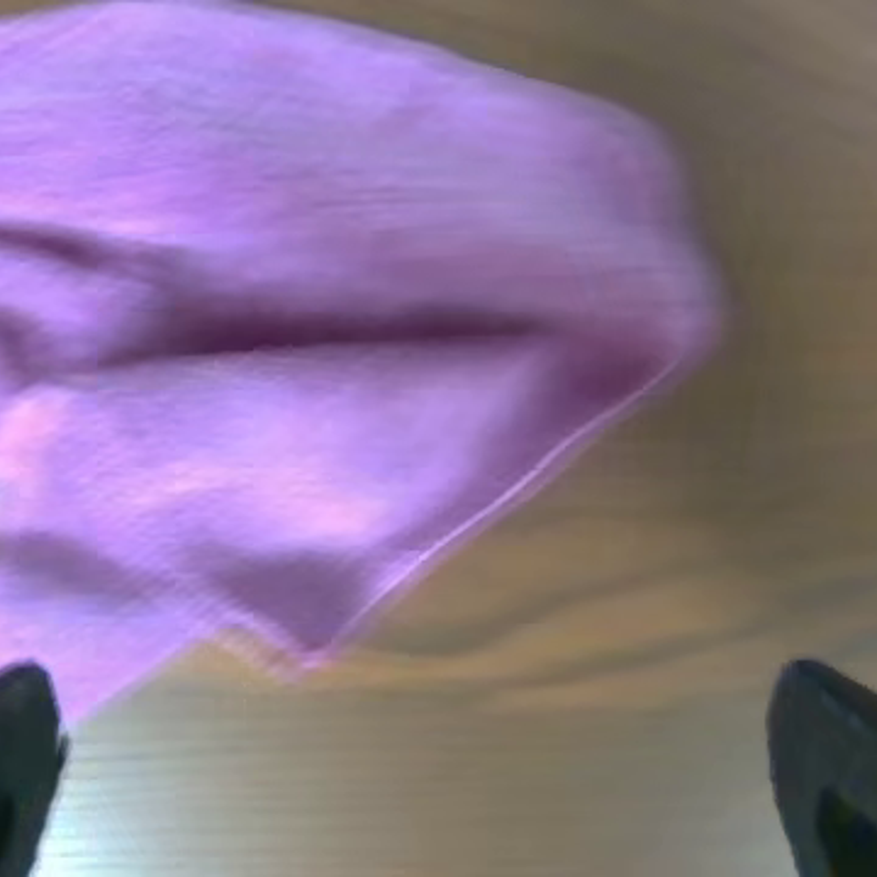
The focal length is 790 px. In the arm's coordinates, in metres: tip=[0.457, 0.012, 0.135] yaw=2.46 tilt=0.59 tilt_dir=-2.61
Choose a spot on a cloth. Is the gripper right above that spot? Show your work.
Cloth: pixel (232, 269)
Where the gripper would land: (294, 609)
Gap right in the image ≈ -0.021 m
Gap up in the image ≈ 0.099 m
Image right, in the arm's axes = (cos(yaw), sin(yaw)) = (cos(2.46), sin(2.46)) = (-0.777, 0.630)
Image up, in the arm's axes = (-sin(yaw), cos(yaw)) = (-0.630, -0.777)
Move = gap right * image right + gap up * image up = -0.021 * (-0.777, 0.630) + 0.099 * (-0.630, -0.777) = (-0.046, -0.090) m
Goal = tip + move = (0.457, 0.012) + (-0.046, -0.090) = (0.411, -0.078) m
Length of the move = sqrt((-0.046)^2 + (-0.090)^2) = 0.101 m
Lined up (within 0.02 m)? 0.101 >= 0.02, so no
